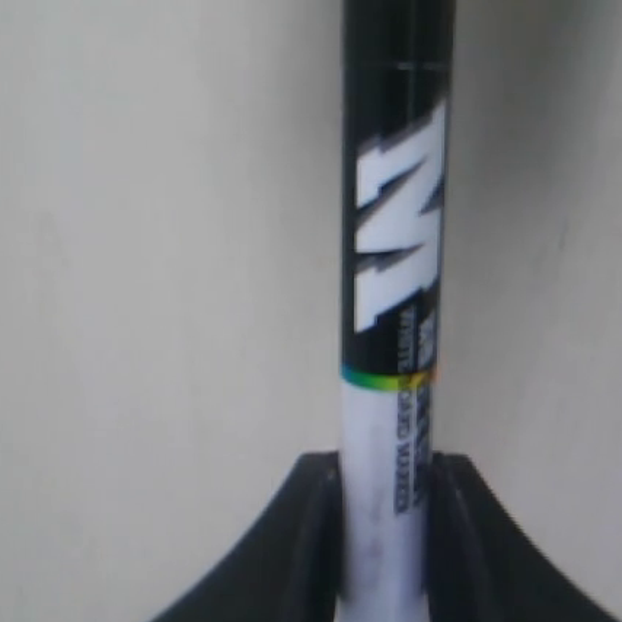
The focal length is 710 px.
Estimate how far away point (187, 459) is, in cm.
19.0
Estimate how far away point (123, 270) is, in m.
0.180
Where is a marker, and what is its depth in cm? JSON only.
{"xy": [396, 40], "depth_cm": 8.2}
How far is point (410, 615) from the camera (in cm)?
10.7
